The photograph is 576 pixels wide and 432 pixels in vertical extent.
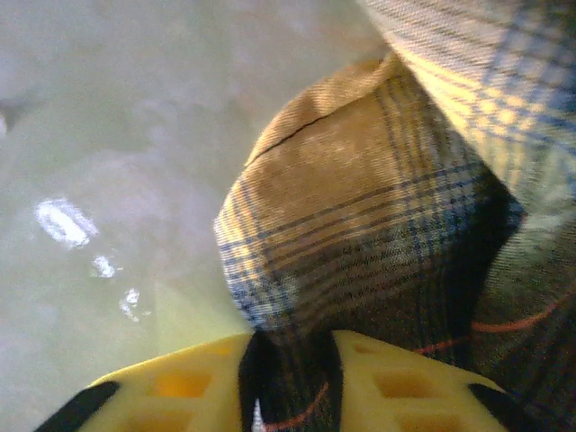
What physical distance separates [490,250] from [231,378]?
6.4 centimetres

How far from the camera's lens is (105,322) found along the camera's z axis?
84 mm

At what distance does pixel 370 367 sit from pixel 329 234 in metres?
0.028

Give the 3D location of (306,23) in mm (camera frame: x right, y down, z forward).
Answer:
(4, -40, 74)

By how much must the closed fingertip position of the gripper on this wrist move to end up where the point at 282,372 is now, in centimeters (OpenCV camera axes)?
(-0.2, 0.6, -1.5)

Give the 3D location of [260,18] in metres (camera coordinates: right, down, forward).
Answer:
(-0.006, -0.041, 0.072)

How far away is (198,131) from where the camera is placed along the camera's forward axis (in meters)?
0.076

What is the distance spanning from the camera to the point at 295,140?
0.075 m

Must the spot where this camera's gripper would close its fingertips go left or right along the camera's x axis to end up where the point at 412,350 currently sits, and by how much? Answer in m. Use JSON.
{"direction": "right", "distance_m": 0.029}

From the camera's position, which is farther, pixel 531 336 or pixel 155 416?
pixel 531 336

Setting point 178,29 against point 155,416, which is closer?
point 155,416

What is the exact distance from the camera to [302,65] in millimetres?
76

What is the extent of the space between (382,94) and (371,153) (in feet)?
0.043

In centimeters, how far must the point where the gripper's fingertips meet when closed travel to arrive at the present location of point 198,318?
2.5

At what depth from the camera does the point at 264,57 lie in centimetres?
7.4

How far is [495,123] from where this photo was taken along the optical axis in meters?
0.065

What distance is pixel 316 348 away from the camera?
8.2 centimetres

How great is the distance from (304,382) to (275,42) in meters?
0.076

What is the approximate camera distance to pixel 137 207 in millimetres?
79

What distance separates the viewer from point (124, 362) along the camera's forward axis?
0.087m

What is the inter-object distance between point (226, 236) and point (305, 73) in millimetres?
39

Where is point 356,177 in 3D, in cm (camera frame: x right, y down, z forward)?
(1.5, -0.8, 7.8)

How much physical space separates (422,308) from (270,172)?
1.91 inches
